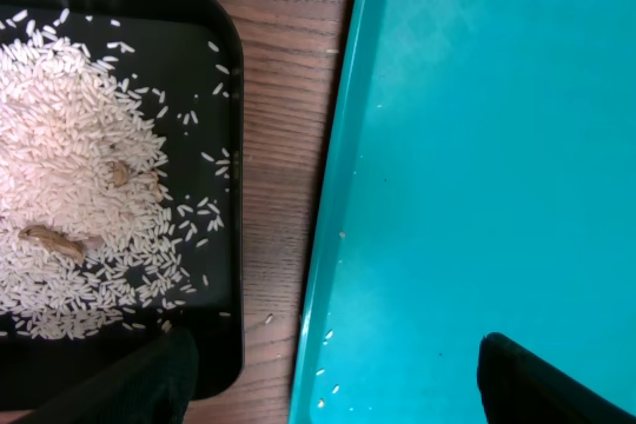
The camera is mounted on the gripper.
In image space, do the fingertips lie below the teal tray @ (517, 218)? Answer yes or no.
Yes.
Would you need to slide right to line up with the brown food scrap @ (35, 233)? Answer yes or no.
No.
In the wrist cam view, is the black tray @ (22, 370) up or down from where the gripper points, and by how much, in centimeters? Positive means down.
8.8
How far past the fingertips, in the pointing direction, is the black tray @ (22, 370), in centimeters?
7.0
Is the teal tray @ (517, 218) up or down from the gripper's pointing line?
down
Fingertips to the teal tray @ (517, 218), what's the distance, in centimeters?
17.2
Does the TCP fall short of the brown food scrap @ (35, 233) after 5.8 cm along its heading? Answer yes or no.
Yes.
